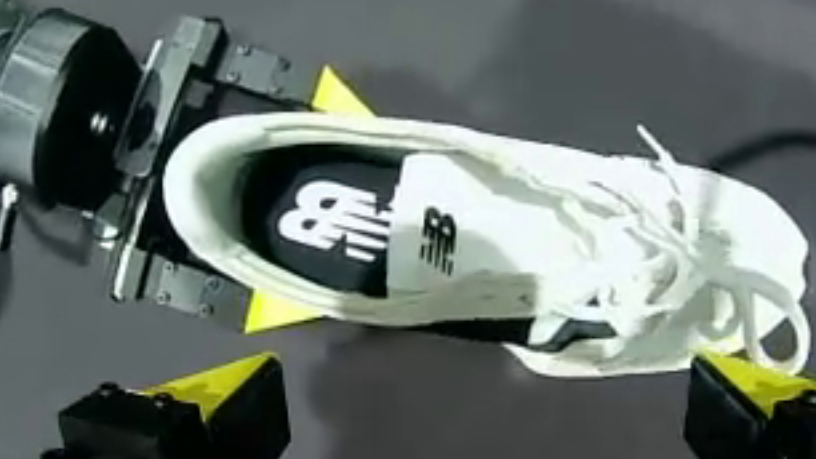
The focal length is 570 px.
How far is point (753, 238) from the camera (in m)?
0.242
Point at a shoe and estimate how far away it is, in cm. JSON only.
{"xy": [601, 265], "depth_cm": 20.2}
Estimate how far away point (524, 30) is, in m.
0.307
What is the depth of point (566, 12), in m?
0.311
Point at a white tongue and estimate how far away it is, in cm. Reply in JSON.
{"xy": [465, 220], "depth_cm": 19.4}
